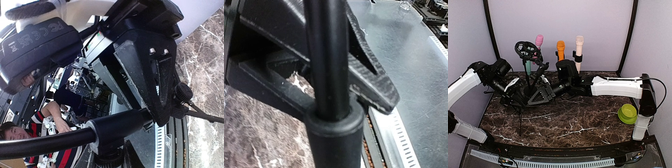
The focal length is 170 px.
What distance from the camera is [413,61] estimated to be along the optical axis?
0.529 metres

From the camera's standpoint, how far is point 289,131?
363 millimetres

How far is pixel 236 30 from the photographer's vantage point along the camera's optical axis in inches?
2.71

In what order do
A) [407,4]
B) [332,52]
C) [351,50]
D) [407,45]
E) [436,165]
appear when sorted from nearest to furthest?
[332,52] → [351,50] → [436,165] → [407,45] → [407,4]

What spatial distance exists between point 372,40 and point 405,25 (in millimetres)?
224

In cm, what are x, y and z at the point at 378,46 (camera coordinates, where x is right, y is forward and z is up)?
(14.4, 55.5, 13.0)

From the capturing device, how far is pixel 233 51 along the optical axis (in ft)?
0.244

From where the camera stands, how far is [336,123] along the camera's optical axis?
4.8 cm

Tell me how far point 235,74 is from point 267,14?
39 millimetres

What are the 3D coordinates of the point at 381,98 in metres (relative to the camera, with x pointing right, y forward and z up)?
(0.018, 0.064, -0.006)

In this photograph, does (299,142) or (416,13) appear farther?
(416,13)

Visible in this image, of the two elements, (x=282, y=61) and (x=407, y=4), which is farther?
(x=407, y=4)

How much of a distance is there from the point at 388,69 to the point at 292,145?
349 mm

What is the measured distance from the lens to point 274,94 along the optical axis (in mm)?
73

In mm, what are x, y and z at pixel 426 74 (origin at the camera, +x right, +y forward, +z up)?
(300, 502, 37)

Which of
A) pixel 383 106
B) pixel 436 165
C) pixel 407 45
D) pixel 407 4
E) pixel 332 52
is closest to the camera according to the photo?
pixel 332 52

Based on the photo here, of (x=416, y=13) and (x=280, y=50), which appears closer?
(x=280, y=50)

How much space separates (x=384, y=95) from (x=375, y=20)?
2.176 ft

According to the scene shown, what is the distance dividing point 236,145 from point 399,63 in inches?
20.66

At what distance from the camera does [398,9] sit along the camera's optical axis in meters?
0.746

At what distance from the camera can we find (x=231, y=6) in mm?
64

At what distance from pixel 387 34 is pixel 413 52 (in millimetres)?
121

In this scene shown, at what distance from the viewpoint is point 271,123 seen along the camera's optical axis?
371mm
